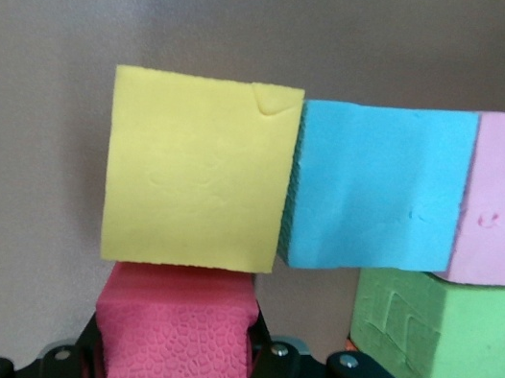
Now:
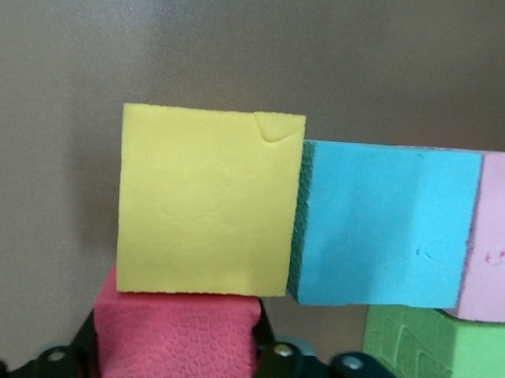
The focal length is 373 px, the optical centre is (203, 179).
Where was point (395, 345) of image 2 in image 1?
[384, 311]
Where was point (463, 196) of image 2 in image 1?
[458, 157]
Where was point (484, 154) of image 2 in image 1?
[481, 115]
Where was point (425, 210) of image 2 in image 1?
[420, 172]
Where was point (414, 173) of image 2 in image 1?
[409, 133]
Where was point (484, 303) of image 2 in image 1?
[474, 266]
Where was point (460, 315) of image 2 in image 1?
[450, 278]
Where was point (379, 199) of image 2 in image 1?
[373, 160]
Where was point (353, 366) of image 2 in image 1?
on the gripper
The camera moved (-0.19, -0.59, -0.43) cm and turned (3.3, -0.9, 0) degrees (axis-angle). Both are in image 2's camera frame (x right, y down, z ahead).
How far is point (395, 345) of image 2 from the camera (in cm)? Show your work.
In image 1: (384, 311)
Lens distortion: small
Corrected for the turn = (384, 311) rotated by (-3.3, 0.9, 0) degrees = (396, 337)
Shift in y = 337 - 345 = -8 px, too small to triangulate
Estimated depth ≈ 17.1 cm
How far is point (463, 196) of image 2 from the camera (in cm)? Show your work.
In image 1: (458, 157)
Lens distortion: small
Corrected for the turn = (458, 157) rotated by (-3.3, 0.9, 0) degrees = (466, 178)
Shift in y = 178 - 196 = -18 px
Pixels from centre = 178 - 179 = -1 px
Depth = (focal length × move down - pixels from centre × move ahead) / shift = (373 × (-0.59) - (-1) × (-0.43)) / (-18) = (-220.07 - 0.43) / (-18) = -220.5 / (-18) = 12.2 cm
